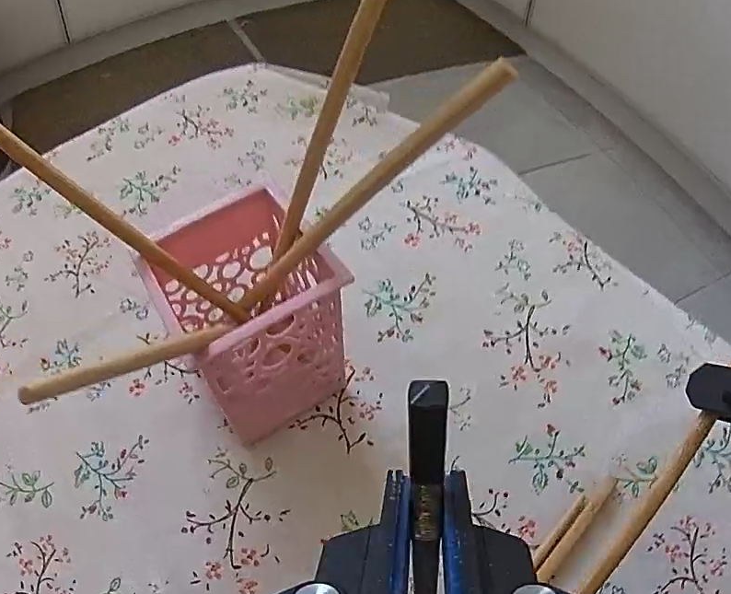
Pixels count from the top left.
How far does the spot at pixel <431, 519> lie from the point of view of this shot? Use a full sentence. Relative to the camera, the spot at pixel <431, 519> sits at a depth of 10.8 centimetres.
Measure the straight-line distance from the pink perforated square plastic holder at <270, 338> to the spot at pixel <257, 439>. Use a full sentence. The distance separating the pink perforated square plastic holder at <270, 338> and the spot at pixel <257, 439> is roughly 8.5 centimetres.
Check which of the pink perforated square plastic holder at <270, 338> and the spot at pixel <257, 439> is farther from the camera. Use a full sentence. Of the pink perforated square plastic holder at <270, 338> and the spot at pixel <257, 439>, the camera is farther from the spot at pixel <257, 439>.
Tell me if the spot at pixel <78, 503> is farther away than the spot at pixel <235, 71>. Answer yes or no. no
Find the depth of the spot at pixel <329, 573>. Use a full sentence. The camera sees the spot at pixel <329, 573> at a depth of 8.4 centimetres.
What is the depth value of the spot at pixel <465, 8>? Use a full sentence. The distance between the lens and the spot at pixel <465, 8> is 116.8 centimetres.
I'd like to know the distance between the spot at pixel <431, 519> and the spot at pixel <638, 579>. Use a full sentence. distance from the spot at pixel <431, 519> to the spot at pixel <638, 579> is roughly 21.4 centimetres
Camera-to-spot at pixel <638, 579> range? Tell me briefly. The depth of the spot at pixel <638, 579> is 24.5 centimetres.
